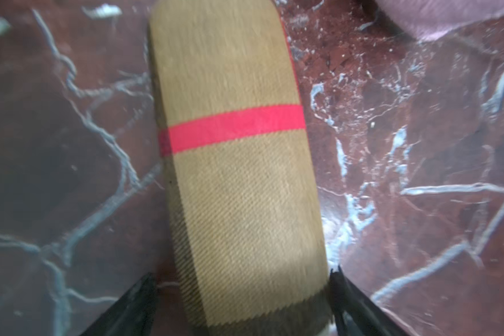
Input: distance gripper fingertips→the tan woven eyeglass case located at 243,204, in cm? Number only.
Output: 4.5
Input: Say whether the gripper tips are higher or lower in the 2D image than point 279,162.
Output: lower
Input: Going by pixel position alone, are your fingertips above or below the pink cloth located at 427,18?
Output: below
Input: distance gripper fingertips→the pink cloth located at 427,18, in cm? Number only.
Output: 16.5
